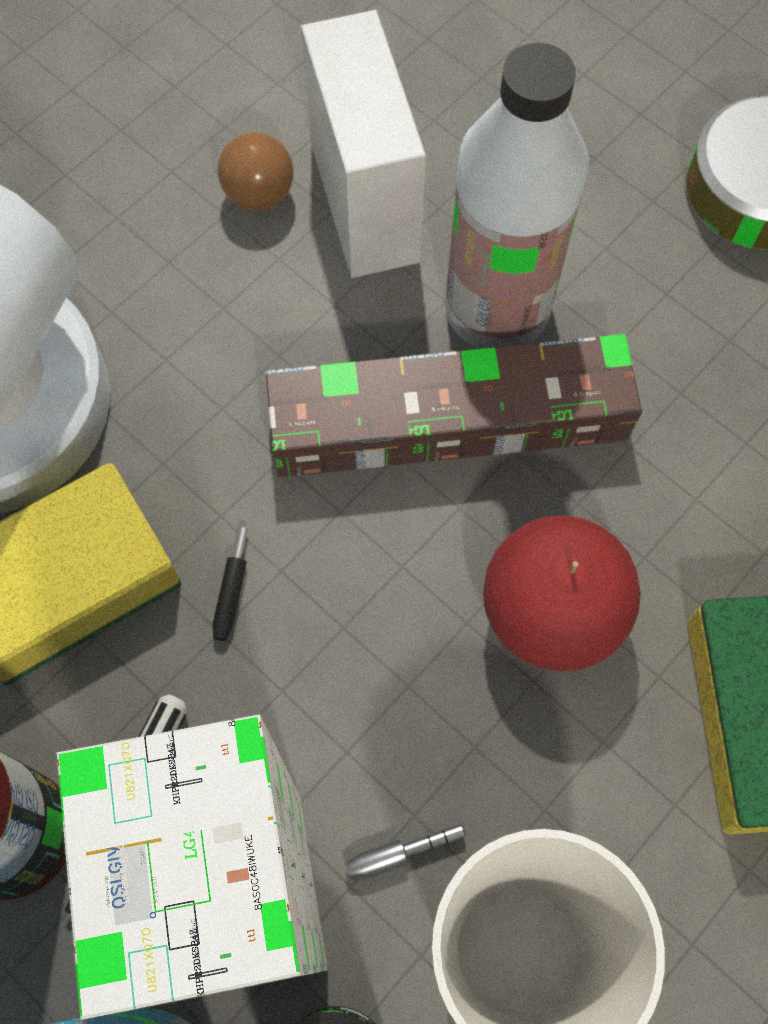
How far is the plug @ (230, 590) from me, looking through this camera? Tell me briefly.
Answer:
Somewhere near 58.5cm.
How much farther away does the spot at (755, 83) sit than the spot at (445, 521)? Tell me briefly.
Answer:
10.2cm farther.
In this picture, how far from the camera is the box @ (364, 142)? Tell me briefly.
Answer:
Close to 57.8cm.
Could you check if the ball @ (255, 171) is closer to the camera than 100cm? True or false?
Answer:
true
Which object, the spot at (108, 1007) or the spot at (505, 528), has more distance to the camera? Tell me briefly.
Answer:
The spot at (505, 528), I'd say.
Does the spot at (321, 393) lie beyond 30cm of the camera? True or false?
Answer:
true
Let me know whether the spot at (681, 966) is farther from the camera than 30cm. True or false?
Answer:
true
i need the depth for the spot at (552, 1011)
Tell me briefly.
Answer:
Estimated at 51.2cm.
